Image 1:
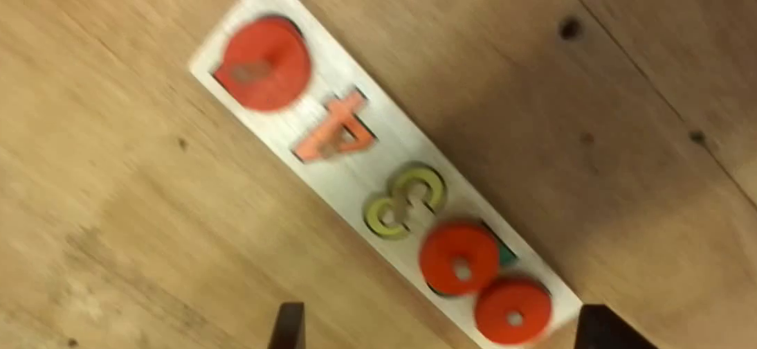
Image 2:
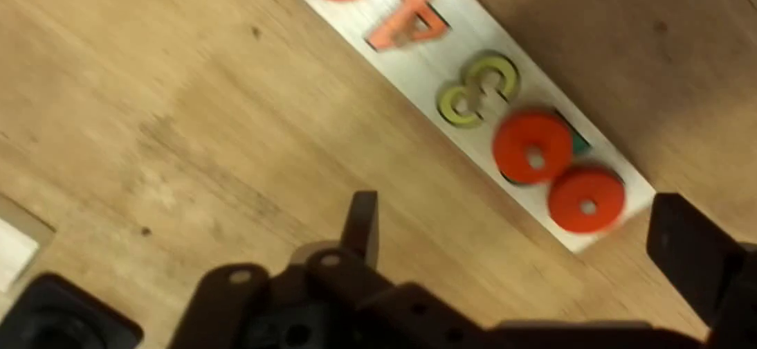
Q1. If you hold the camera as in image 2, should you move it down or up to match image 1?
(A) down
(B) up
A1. (B)

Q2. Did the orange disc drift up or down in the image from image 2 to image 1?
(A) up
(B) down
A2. (B)

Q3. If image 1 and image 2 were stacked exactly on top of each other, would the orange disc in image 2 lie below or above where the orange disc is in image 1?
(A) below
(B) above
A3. (B)

